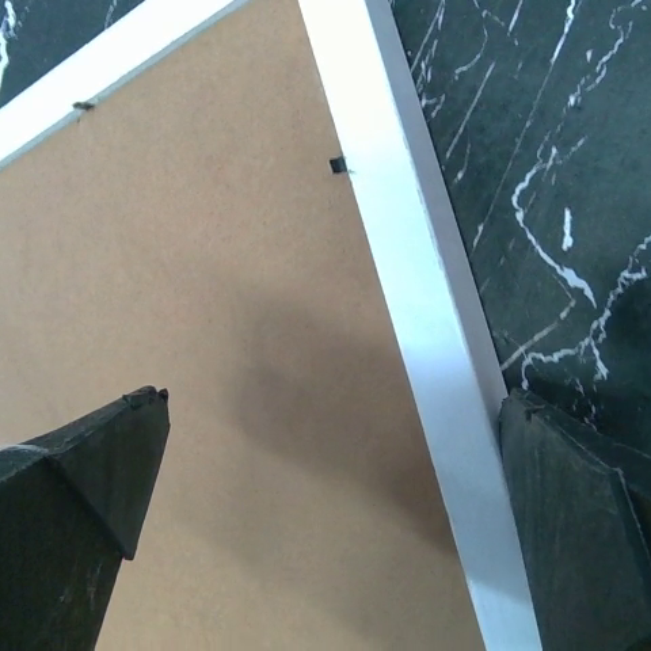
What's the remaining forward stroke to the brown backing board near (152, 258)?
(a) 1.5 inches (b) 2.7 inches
b
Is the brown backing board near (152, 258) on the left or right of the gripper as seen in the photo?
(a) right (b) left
b
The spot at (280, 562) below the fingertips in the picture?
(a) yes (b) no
a
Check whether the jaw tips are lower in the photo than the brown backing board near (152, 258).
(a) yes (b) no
a
